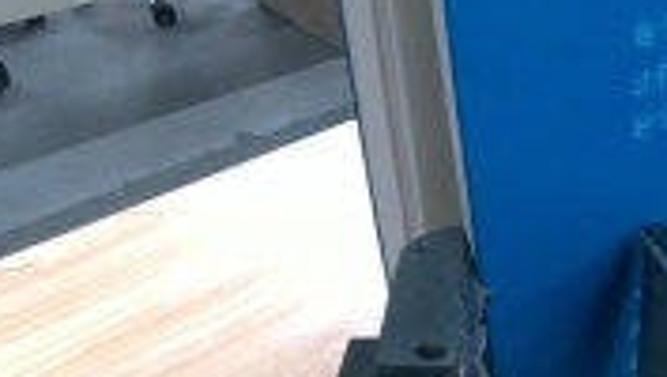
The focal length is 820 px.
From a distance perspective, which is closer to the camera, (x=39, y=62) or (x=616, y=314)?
(x=616, y=314)

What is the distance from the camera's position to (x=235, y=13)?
2.283m

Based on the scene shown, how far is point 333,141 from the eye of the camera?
55.9cm

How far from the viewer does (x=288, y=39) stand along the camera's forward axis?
2.135 metres

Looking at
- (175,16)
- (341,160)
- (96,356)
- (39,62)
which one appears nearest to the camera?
(96,356)

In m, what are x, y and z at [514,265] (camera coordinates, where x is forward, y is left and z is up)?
(0.085, -0.019, -0.008)

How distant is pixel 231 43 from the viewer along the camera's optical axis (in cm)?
213.7

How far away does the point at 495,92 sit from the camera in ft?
0.252

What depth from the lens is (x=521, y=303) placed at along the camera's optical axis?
0.287 feet

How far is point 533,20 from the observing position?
0.075 m

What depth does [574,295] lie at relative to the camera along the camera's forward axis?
3.56 inches

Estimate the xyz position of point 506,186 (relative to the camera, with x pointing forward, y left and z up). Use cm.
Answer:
(8.1, -1.8, 0.0)

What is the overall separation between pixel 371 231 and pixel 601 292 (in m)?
0.382

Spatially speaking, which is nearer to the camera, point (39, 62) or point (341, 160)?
point (341, 160)

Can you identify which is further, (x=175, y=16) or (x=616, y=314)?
(x=175, y=16)

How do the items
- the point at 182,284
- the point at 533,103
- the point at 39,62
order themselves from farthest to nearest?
the point at 39,62
the point at 182,284
the point at 533,103

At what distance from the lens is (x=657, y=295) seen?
0.085 meters

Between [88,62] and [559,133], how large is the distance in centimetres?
210.8

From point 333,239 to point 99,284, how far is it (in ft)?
0.410

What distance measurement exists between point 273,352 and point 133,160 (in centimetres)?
136.2

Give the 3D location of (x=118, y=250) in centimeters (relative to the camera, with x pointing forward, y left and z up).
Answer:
(48.0, 11.7, -3.6)

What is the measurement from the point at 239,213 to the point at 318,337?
0.391 ft
